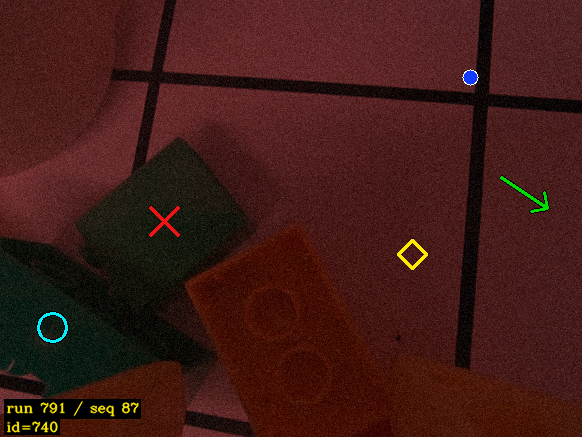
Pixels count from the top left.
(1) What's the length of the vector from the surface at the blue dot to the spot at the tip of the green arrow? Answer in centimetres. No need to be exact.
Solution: Approx. 4 cm
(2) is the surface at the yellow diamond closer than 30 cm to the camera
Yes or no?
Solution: Yes
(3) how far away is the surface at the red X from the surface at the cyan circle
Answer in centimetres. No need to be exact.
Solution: Approx. 4 cm
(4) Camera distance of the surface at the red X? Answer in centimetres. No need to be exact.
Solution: Approx. 12 cm
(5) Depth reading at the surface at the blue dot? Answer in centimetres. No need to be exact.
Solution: Approx. 13 cm
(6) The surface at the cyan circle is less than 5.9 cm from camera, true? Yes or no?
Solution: No
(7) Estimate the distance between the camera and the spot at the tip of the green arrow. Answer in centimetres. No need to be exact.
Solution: Approx. 13 cm
